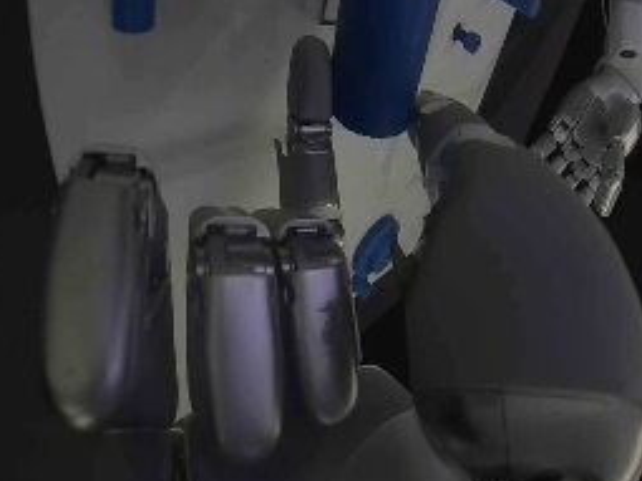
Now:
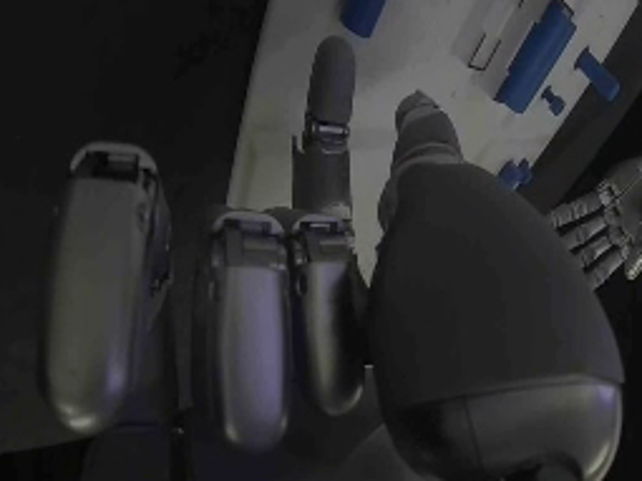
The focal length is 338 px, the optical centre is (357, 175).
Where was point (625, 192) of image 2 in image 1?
[581, 121]
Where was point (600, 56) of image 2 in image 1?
out of view
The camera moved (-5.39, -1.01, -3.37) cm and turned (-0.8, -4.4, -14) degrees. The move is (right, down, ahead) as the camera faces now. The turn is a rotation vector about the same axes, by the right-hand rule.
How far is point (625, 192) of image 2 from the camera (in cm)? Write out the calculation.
In image 1: (581, 121)
Lens distortion: too large to triangulate
Depth by eye ≈ 35.3 cm
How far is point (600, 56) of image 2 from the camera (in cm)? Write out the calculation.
In image 1: out of view, so can't triangulate
Depth by eye ≈ 31.4 cm
